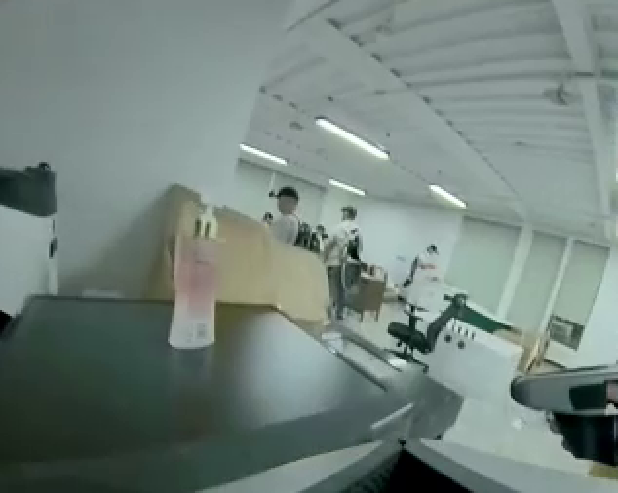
How far does the point at (309, 367) lie from the point of view of this shot? Write numbers in words.
Answer: forty-nine centimetres
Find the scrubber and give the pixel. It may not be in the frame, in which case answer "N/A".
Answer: N/A
